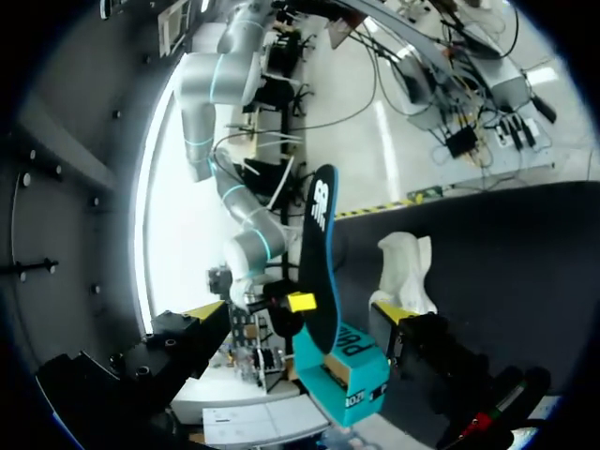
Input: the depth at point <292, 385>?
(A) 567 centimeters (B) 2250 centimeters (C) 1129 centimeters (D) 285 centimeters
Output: (D) 285 centimeters
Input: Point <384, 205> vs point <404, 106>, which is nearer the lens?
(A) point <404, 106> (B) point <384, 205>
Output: (A) point <404, 106>
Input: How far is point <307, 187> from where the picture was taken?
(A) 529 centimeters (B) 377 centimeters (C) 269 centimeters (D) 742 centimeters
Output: (C) 269 centimeters
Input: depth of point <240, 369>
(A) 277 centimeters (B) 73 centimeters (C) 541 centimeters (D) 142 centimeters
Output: (A) 277 centimeters
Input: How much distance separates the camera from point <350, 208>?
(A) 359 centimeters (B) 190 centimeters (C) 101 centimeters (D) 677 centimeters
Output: (B) 190 centimeters
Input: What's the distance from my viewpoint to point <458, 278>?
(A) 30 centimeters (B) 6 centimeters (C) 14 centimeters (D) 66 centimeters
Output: (A) 30 centimeters
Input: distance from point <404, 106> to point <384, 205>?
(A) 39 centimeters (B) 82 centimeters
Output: (B) 82 centimeters
